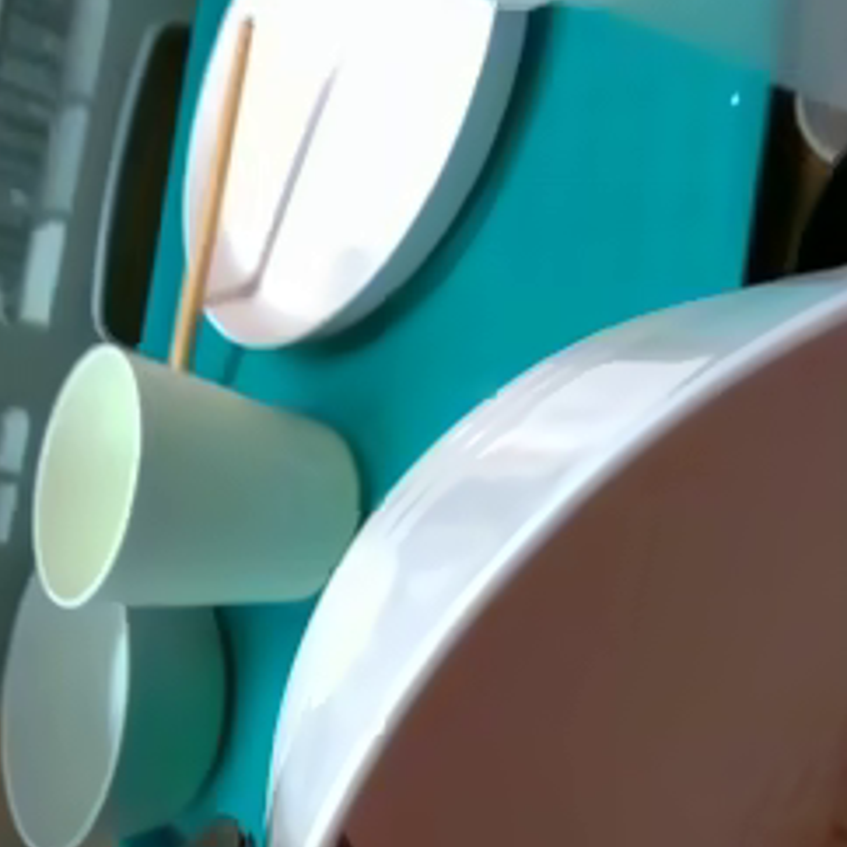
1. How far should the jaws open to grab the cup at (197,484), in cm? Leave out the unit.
6.4
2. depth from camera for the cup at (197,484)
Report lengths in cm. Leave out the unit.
31.2
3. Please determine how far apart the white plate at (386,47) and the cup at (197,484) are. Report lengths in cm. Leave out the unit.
17.3
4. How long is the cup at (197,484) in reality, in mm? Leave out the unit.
99
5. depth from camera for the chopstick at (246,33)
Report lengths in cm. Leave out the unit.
43.9
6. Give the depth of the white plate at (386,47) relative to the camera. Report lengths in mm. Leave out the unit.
382
